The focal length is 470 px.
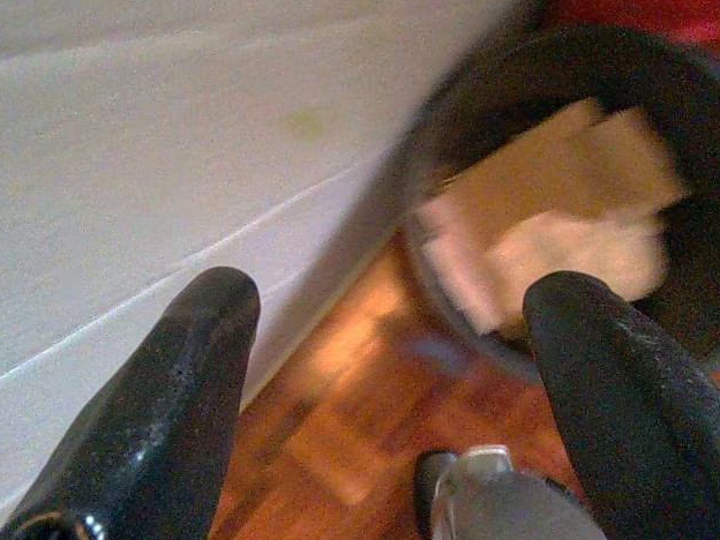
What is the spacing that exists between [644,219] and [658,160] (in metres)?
0.047

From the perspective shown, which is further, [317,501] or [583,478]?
[317,501]

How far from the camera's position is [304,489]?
23.72 inches

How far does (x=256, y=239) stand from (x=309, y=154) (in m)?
0.061

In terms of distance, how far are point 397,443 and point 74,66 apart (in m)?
0.554

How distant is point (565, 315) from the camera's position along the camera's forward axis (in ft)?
0.289

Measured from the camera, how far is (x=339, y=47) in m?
0.211

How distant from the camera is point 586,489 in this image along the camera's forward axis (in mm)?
79

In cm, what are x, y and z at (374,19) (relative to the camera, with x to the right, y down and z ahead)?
(0.7, -11.8, 21.8)

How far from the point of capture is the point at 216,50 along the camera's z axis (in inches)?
5.93

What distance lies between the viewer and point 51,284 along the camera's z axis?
16.5 cm

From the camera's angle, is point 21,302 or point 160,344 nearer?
point 160,344

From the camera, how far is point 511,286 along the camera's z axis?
0.387 m

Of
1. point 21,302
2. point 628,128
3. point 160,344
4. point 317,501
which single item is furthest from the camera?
point 317,501

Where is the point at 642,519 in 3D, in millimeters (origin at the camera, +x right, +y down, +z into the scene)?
(40, 35, 65)

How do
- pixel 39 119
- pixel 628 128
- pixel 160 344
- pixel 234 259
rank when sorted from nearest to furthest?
1. pixel 160 344
2. pixel 39 119
3. pixel 234 259
4. pixel 628 128

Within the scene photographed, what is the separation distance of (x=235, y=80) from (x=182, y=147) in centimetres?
3.1

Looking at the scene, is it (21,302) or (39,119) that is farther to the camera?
(21,302)

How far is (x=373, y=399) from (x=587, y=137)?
0.393 metres

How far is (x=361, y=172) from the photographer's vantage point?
35.2 cm

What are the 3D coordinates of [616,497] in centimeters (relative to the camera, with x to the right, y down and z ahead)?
(3.9, 3.5, 7.0)

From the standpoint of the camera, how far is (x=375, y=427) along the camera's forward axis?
1.957ft

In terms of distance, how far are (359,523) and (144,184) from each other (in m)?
0.552
